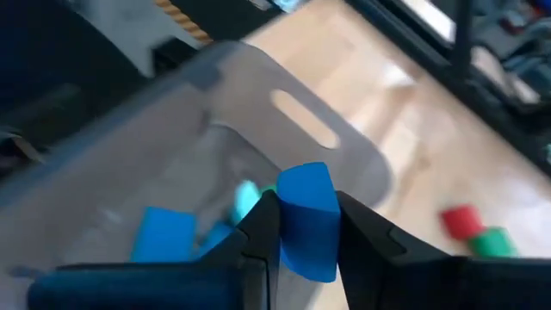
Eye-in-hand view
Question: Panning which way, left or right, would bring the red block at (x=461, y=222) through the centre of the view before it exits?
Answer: Right.

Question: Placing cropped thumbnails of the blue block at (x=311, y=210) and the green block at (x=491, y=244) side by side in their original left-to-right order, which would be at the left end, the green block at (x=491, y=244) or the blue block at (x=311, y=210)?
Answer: The blue block.

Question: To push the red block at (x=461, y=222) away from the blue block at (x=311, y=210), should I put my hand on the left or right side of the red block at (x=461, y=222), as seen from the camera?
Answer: Left.

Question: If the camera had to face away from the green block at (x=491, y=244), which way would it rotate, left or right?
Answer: Left.

